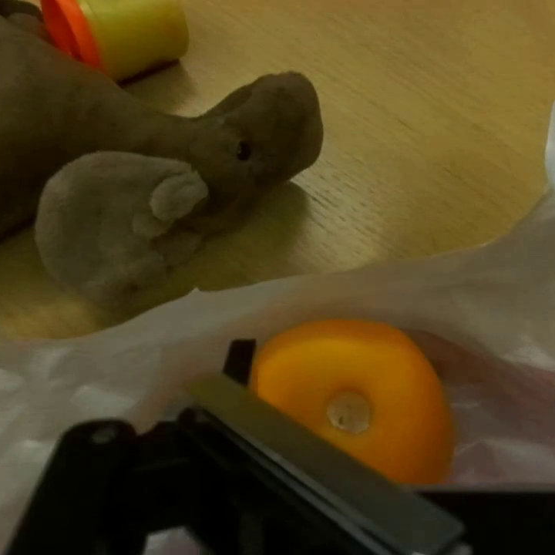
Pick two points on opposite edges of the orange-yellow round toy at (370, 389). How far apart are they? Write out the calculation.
Physical span ≈ 6.8 cm
Edges: (280, 334), (455, 442)
Apparent span = √((455 - 280)² + (442 - 334)²) = 206 px
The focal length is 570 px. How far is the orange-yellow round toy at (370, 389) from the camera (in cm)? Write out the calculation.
Distance from the camera = focal length · physical span / apparent span = 570 · 6.8 / 206 = 18.8 cm
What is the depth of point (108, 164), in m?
0.194
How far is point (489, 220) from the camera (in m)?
0.275
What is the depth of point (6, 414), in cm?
18.3
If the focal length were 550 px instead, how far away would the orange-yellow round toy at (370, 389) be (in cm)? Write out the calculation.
Distance from the camera = focal length · physical span / apparent span = 550 · 6.8 / 206 = 18.2 cm
